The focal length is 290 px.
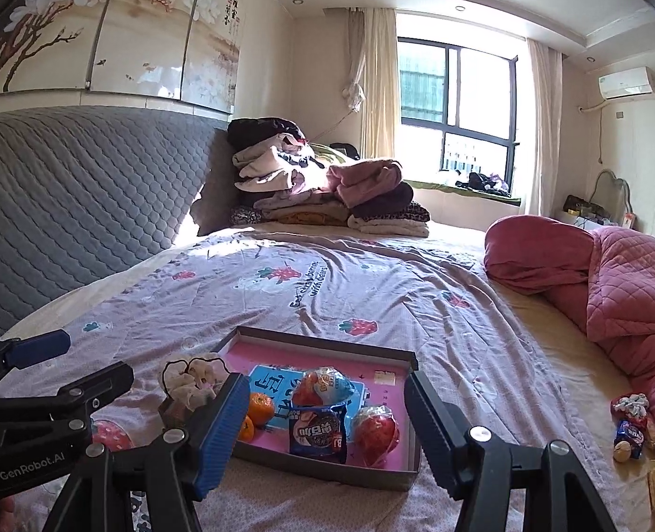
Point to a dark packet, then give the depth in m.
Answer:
(318, 432), 0.266 m

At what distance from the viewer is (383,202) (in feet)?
4.257

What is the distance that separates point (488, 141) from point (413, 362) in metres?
3.614

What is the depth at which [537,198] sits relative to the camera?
89.55 inches

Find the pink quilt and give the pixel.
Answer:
(635, 302)

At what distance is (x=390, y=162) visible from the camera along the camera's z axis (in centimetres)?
129.0

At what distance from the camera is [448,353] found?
466 mm

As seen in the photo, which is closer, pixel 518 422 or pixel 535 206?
pixel 518 422

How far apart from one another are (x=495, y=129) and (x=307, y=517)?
13.000 feet

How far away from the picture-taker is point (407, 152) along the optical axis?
3.248 metres

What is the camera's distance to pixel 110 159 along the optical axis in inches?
28.37

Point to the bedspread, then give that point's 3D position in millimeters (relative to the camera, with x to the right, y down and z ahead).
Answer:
(285,515), at (-40, 226, 192)

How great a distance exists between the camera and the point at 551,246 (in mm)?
678

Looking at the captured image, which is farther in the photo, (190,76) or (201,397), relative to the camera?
(190,76)

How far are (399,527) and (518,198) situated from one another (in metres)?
3.291

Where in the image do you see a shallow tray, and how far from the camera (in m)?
(323, 474), 0.237 m

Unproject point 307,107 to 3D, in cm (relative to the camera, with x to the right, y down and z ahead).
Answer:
(-20.2, -163.7, 266.6)

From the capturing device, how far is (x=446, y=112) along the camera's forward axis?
9.892 ft

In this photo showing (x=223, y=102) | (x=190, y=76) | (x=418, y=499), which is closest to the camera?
(x=418, y=499)

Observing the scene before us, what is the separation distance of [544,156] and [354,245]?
101.63 inches

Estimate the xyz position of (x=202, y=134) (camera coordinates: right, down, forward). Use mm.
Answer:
(-614, -671, 1253)
